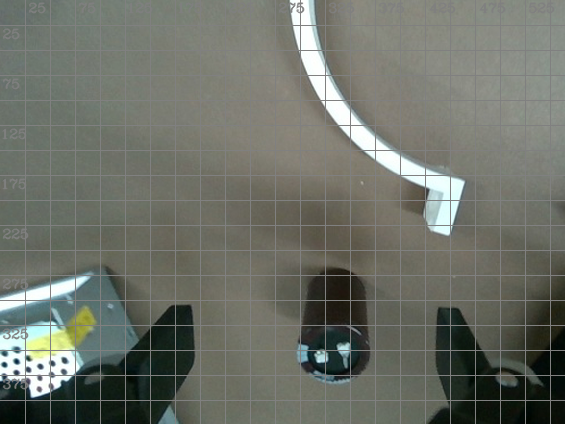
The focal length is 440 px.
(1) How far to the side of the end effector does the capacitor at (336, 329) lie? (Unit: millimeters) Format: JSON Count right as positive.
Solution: {"right_mm": 8}
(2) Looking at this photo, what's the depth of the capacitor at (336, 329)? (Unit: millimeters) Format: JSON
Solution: {"answer_mm": 176}
